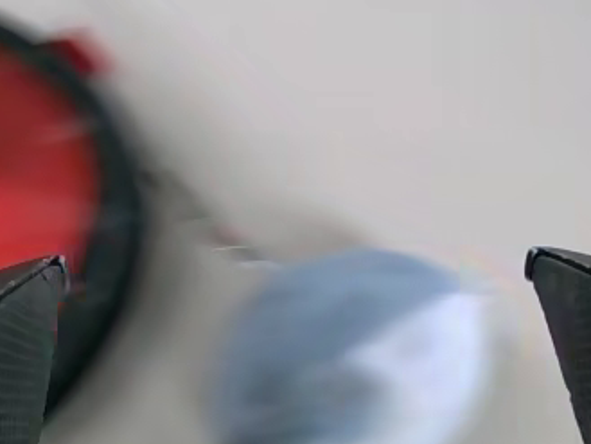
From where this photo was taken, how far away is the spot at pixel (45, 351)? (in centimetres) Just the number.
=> 9.3
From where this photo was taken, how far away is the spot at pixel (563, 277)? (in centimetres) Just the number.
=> 10.2
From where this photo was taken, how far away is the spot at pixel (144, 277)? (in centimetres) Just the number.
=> 25.3
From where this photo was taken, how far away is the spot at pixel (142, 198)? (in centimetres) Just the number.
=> 24.9
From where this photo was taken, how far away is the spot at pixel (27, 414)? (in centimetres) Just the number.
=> 8.5
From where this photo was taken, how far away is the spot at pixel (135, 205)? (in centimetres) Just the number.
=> 24.7
